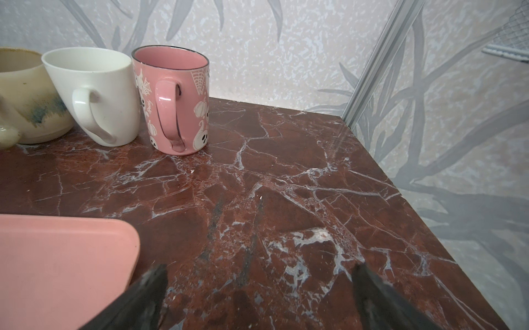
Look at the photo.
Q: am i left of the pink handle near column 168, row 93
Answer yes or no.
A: No.
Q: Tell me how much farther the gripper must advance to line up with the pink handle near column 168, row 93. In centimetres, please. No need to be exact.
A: Roughly 13 cm.
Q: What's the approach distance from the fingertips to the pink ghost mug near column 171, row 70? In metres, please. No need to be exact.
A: Roughly 0.16 m.
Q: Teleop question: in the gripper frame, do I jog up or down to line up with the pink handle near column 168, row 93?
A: Up.
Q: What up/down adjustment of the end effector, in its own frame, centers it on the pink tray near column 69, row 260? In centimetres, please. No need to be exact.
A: 5 cm down.
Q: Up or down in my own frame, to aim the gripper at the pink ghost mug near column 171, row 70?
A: Up.
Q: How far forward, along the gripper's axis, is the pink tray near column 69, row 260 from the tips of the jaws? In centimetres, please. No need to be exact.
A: Roughly 4 cm.
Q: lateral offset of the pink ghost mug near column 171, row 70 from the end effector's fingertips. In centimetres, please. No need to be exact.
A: 9 cm left.
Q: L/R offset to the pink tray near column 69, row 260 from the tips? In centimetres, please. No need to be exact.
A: 16 cm left.
